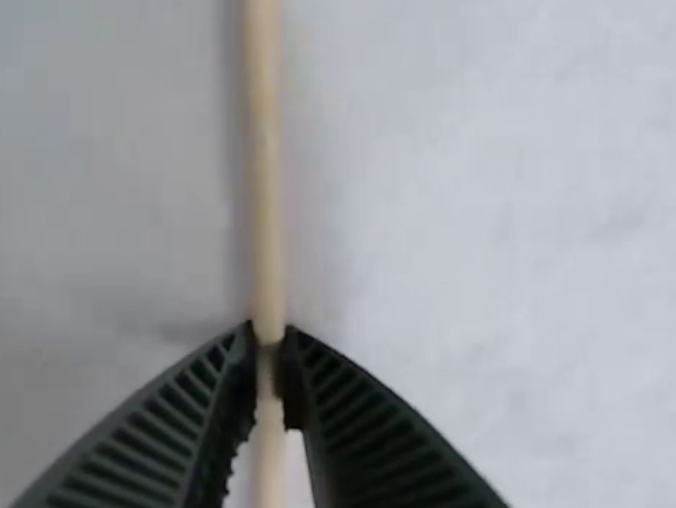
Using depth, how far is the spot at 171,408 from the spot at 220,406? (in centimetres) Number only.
0.8
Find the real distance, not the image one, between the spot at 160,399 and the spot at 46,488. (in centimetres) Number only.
2.0
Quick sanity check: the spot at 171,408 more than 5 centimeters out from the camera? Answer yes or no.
Yes.
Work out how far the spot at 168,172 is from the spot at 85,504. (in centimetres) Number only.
5.9
